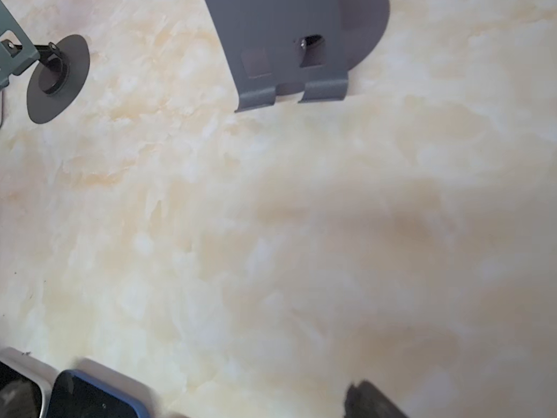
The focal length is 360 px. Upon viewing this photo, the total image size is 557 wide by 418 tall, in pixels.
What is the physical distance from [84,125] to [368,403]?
264mm

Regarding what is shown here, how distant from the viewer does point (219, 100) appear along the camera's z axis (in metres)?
0.22

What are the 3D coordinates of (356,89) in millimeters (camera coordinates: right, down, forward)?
(37, -57, 198)

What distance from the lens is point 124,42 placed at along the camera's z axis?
10.76 inches

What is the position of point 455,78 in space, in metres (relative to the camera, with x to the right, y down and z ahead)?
(0.075, -0.055, 0.185)

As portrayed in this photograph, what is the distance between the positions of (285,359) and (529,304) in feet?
0.30

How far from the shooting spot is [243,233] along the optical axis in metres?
0.19

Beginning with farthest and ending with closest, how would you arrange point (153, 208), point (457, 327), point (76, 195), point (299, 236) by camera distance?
point (76, 195) → point (153, 208) → point (299, 236) → point (457, 327)

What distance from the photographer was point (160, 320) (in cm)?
19.5

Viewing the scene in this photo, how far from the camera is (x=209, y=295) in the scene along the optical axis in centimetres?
19.0

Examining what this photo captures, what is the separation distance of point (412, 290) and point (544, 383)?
0.04 meters

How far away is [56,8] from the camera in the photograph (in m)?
0.33

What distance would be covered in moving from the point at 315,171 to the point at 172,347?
0.376 feet

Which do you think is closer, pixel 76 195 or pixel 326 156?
pixel 326 156

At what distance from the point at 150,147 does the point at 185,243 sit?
0.07m

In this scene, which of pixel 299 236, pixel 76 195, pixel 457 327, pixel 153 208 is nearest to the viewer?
pixel 457 327

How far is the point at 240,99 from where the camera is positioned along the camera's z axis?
0.668 ft

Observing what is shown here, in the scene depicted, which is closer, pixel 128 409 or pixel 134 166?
pixel 128 409

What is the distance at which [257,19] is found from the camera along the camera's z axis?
0.554 ft

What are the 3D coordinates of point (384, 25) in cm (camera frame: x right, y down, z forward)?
(5.1, -8.8, 20.2)

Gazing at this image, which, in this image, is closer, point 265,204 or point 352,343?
point 352,343

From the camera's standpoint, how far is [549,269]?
0.16 meters

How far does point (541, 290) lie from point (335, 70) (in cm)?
11.2
